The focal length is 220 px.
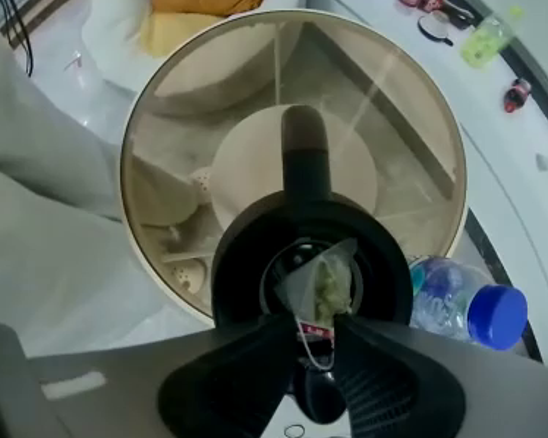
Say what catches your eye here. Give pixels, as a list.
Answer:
- pyramid tea bag [324,277]
- black teapot [239,265]
- water bottle [471,305]

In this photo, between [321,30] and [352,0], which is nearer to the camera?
[321,30]

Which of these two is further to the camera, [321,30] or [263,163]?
[263,163]

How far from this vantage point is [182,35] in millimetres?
644

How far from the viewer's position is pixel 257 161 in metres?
0.579

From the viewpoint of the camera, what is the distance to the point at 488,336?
0.266ft

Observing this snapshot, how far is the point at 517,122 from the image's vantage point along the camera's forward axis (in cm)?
34.8

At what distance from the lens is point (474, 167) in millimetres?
498

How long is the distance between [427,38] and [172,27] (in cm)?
86.5

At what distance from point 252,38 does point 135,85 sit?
19.95 inches

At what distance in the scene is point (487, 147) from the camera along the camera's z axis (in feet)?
1.372

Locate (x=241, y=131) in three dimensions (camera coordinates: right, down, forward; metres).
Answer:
(-0.096, -0.241, 0.593)

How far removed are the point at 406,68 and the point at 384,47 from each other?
0.209 feet

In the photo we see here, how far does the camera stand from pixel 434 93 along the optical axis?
318 millimetres

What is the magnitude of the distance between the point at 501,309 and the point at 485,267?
38.26 inches

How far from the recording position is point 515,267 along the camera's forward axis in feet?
1.700

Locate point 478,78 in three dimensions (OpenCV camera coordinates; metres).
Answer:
(0.529, -0.377, 0.368)

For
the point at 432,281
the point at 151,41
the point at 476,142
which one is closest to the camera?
the point at 432,281
